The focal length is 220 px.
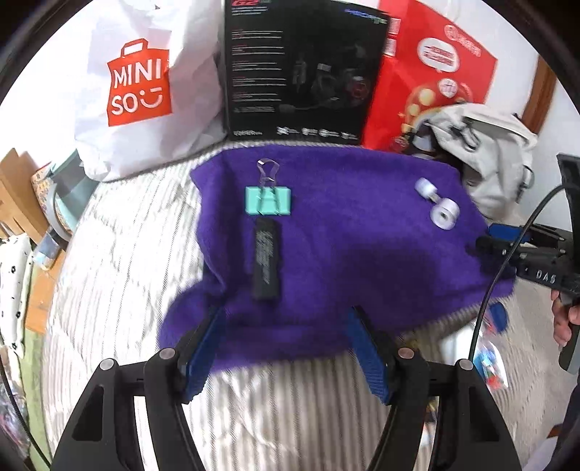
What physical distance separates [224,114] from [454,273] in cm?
36.4

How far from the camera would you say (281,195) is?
0.21 m

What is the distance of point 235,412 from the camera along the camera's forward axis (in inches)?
4.99

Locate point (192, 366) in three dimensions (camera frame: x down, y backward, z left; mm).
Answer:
(42, -68, 34)

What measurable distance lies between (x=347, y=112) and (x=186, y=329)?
333 millimetres

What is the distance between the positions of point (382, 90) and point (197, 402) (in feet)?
1.35

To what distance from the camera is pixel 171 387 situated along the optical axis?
2.24 inches

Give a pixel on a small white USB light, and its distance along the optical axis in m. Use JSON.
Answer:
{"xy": [426, 188], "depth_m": 0.245}

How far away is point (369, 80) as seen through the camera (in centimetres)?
22.7

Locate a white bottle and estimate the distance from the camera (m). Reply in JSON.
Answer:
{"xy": [444, 215], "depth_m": 0.223}

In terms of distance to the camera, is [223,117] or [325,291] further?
[223,117]

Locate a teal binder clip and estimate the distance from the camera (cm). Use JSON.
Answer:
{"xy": [268, 199], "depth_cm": 21.4}

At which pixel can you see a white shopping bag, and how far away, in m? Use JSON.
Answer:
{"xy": [137, 87], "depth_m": 0.147}

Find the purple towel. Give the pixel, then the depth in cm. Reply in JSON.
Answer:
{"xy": [344, 246], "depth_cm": 20.5}

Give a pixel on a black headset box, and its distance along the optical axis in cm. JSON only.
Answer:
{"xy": [301, 73], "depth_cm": 22.1}

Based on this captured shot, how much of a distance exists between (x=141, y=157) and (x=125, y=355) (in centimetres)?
23.9

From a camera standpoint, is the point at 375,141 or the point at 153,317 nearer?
the point at 153,317

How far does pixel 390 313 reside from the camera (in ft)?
0.56

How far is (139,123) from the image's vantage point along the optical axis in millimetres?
185

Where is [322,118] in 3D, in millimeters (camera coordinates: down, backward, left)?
(-195, -282, -53)

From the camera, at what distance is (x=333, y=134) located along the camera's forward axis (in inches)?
12.08

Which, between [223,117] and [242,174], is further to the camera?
[223,117]

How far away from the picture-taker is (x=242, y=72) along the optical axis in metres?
0.21
